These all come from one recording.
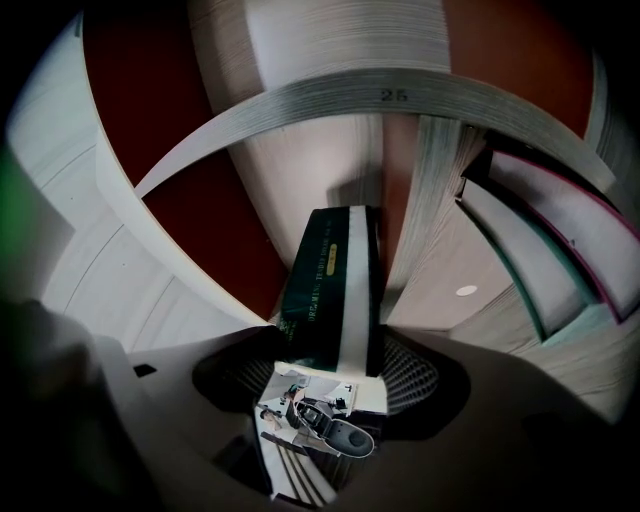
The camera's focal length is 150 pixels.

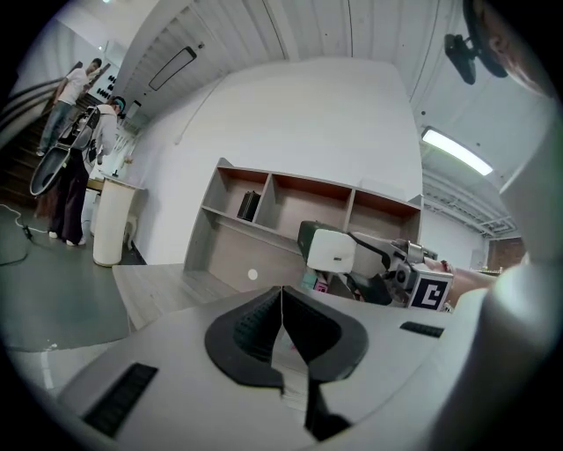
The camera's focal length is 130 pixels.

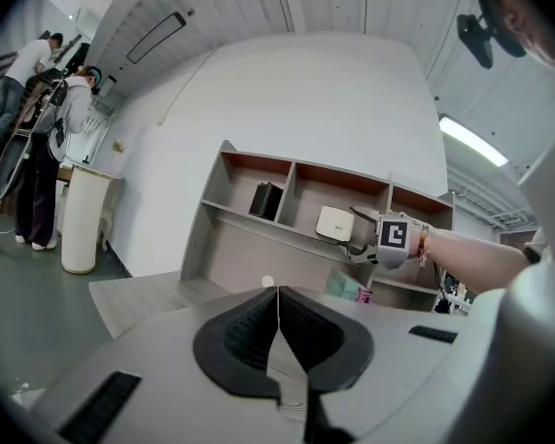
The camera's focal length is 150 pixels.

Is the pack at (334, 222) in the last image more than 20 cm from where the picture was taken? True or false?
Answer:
true
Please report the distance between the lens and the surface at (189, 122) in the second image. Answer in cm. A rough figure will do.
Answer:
109
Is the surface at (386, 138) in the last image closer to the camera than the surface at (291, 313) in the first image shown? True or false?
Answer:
false
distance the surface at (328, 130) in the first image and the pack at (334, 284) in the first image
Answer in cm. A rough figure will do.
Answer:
15
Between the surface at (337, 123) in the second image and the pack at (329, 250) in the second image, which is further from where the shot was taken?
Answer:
surface at (337, 123) in the second image
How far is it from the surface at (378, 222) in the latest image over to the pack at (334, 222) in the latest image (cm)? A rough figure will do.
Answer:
12
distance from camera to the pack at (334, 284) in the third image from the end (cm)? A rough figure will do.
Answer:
10
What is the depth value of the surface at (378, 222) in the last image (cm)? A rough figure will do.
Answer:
24
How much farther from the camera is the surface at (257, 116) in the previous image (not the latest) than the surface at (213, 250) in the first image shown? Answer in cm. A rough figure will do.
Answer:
59
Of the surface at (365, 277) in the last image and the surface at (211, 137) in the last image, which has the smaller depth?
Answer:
surface at (365, 277) in the last image
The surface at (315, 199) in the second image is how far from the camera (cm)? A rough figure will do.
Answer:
56
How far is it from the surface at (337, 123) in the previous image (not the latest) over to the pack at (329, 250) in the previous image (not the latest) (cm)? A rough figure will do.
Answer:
72
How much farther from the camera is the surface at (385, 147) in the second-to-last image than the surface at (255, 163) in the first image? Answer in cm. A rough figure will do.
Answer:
32
